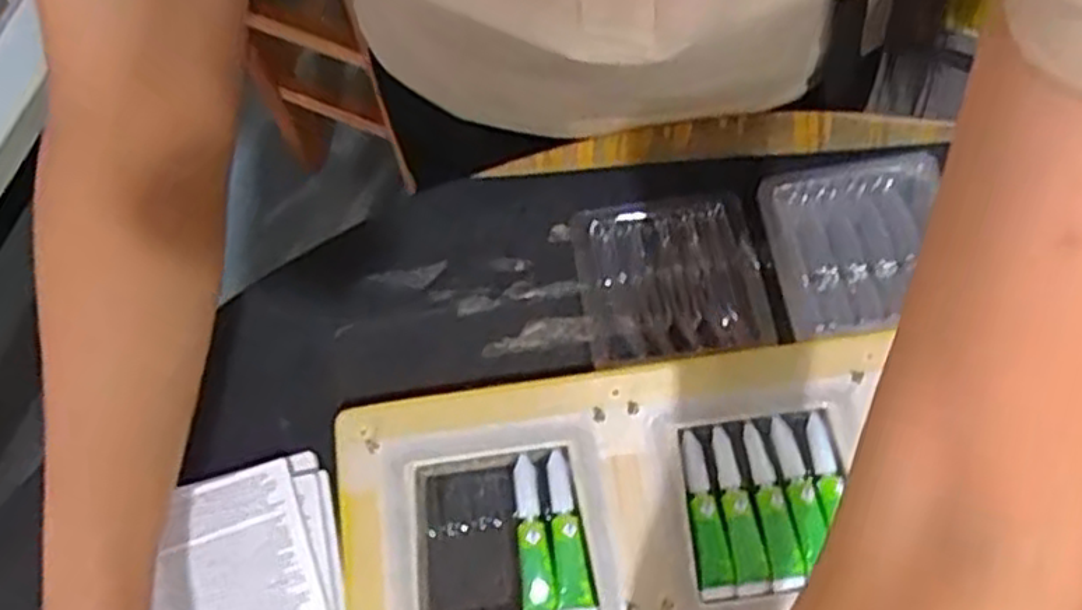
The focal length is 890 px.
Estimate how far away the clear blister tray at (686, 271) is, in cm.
51.6
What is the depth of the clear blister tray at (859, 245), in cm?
50.7
